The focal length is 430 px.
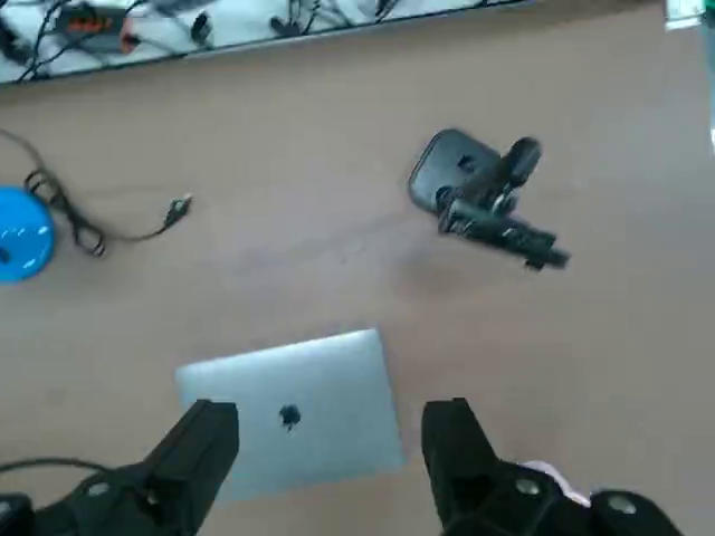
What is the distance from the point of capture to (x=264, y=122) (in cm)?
63.0

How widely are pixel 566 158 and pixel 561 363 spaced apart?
309 mm

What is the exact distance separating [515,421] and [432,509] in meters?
0.18

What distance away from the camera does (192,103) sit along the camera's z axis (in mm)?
627

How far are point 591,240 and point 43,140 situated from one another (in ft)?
2.70

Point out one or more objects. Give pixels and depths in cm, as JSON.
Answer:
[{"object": "silver laptop", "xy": [296, 407], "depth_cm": 63.3}]

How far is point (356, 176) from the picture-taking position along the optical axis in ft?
2.08

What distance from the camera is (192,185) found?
63.0 centimetres

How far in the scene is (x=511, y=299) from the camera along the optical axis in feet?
2.12

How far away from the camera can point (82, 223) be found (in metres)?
0.63

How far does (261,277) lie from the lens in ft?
2.09

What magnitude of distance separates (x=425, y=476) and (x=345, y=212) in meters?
0.41

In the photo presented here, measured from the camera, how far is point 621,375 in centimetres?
65.1

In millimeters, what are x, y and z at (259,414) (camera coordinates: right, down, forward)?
(-149, 209, 633)

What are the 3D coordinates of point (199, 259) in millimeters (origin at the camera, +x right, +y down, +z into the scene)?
(-237, -19, 634)
